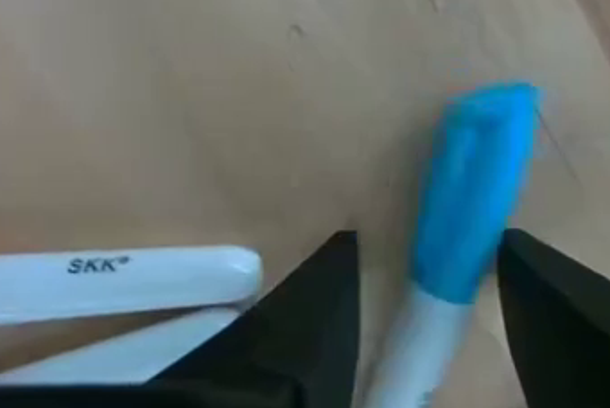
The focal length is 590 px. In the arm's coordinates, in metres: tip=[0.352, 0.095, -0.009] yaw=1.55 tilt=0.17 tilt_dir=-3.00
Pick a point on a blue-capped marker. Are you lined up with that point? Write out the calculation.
Blue-capped marker: at (465, 211)
Where the gripper would land: (443, 261)
Offset right in the image ≈ 0.003 m
Offset up in the image ≈ 0.012 m
Image right, in the arm's axes = (cos(yaw), sin(yaw)) = (cos(1.55), sin(1.55)) = (0.021, 1.000)
Image up, in the arm's axes = (-sin(yaw), cos(yaw)) = (-1.000, 0.021)
Move = offset right * image right + offset up * image up = 0.003 * (0.021, 1.000) + 0.012 * (-1.000, 0.021) = (-0.012, 0.003) m
Target = tip + move = (0.352, 0.095) + (-0.012, 0.003) = (0.340, 0.098) m
Length of the move = sqrt((-0.012)^2 + 0.003^2) = 0.012 m
Lined up (within 0.02 m)? 0.012 < 0.02, so yes
